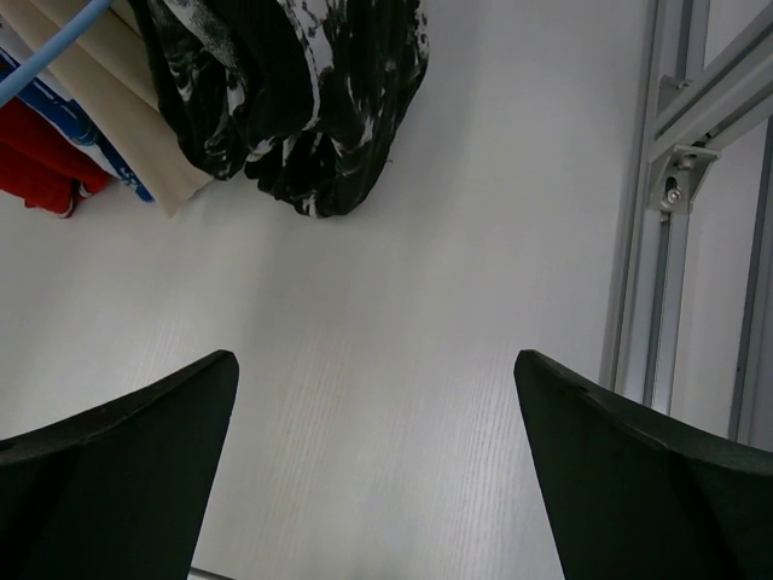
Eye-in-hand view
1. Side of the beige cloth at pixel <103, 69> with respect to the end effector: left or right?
Left.
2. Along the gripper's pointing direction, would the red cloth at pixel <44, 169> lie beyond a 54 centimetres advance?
No.
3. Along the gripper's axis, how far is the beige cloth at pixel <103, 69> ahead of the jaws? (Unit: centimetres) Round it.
18 centimetres.
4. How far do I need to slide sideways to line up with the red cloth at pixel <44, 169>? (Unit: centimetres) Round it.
Left: 27 centimetres.
